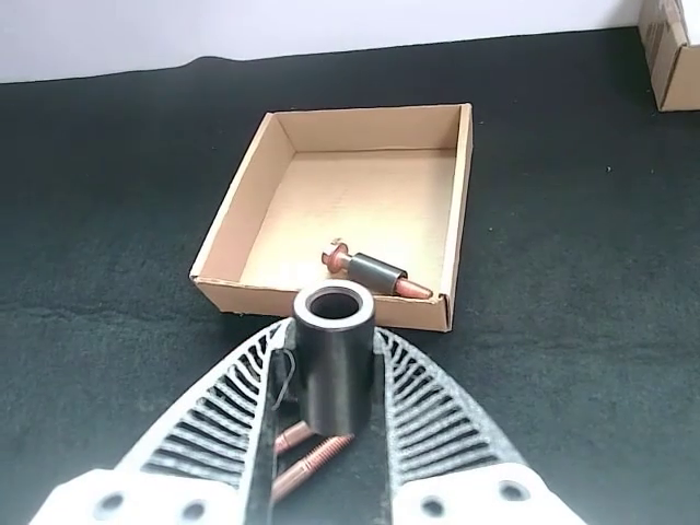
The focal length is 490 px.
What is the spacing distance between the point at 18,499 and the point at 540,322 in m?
0.318

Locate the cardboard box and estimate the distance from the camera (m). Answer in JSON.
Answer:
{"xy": [459, 197], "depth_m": 0.292}

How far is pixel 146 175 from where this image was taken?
44.4 cm

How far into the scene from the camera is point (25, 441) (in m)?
0.306

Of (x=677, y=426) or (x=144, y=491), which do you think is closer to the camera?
(x=144, y=491)

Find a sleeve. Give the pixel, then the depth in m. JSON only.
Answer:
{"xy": [334, 362], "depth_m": 0.114}

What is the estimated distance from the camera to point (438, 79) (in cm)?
43.3

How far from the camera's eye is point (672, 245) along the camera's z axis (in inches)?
11.32

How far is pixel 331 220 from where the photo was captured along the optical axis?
1.175 feet

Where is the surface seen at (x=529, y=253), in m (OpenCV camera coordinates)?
(0.104, -0.006, 0.306)

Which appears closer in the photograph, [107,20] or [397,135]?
[397,135]

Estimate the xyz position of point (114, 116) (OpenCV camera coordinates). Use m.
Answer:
(-0.259, -0.153, 0.518)

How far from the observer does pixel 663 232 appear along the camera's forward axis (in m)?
0.294

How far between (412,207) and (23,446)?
0.293 meters

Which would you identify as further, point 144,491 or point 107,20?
point 107,20

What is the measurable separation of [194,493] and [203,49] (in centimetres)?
54.7

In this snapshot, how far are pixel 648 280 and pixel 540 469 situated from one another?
12.4cm

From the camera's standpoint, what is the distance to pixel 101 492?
0.074 metres

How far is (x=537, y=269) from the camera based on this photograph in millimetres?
298
